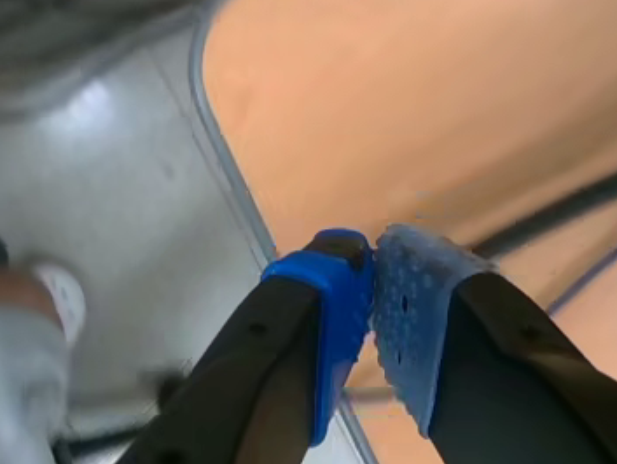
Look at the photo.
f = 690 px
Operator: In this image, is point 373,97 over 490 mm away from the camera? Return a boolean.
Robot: False
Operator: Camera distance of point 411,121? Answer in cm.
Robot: 35.5
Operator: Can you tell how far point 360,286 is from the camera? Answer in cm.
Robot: 12.2
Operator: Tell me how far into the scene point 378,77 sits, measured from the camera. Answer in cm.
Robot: 34.8
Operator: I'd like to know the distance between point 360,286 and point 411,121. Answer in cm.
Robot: 24.6
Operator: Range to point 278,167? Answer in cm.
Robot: 36.4
